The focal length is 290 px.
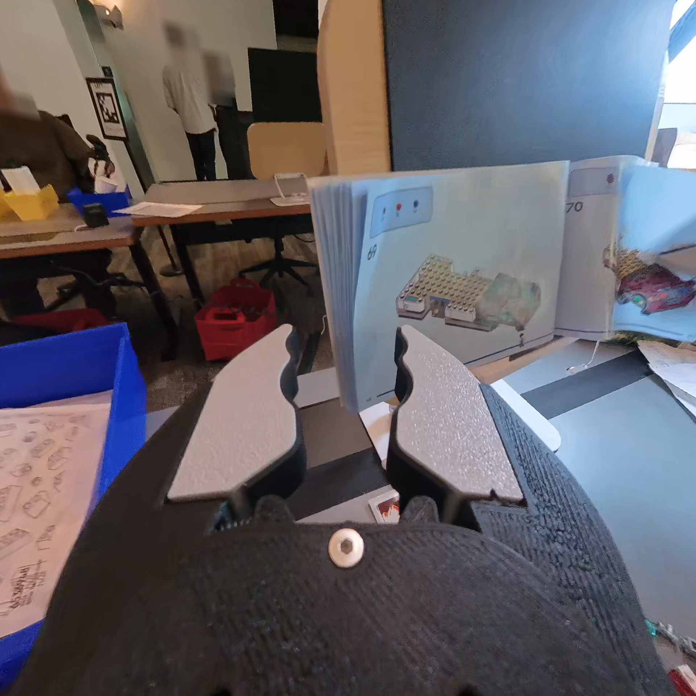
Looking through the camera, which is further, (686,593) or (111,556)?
(686,593)

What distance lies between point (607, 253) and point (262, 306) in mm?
1725

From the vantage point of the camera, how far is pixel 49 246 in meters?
1.061

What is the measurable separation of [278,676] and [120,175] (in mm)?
1887

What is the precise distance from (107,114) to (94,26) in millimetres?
3480

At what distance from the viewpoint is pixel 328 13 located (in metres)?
0.120

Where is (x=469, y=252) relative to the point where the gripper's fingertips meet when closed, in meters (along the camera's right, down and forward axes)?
(0.074, -0.050, 0.034)

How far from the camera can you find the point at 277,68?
3.340 ft

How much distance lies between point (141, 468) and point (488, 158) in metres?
0.220

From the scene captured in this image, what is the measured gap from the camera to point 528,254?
0.204 metres

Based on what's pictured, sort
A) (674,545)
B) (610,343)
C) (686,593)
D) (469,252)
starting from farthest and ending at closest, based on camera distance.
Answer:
(610,343) > (674,545) > (686,593) > (469,252)

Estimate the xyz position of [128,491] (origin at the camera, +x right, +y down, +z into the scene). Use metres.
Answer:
(-0.046, 0.030, 0.062)

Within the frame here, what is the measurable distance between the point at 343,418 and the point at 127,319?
6.961 ft

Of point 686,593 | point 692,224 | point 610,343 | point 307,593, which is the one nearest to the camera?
point 307,593

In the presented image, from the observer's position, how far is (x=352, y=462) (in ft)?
1.088

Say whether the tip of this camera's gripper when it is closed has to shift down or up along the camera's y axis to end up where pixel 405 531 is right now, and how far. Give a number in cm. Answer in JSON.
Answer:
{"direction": "down", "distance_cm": 4.2}

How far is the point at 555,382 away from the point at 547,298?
27.9 centimetres

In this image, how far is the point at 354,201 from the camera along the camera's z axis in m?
0.126

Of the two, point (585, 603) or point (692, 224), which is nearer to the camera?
point (585, 603)

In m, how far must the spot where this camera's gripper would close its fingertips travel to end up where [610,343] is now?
0.602

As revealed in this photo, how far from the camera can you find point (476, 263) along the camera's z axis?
0.184 m

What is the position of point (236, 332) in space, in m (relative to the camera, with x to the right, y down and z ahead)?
(-0.554, -0.076, 1.446)

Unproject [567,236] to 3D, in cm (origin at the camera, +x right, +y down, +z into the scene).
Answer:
(16.3, -8.3, 21.7)

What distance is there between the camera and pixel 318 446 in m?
0.349

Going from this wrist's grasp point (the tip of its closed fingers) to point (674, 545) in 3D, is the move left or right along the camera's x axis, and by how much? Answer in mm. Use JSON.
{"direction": "right", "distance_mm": 303}

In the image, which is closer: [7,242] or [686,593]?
[686,593]

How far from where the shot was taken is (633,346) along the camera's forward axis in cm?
51.5
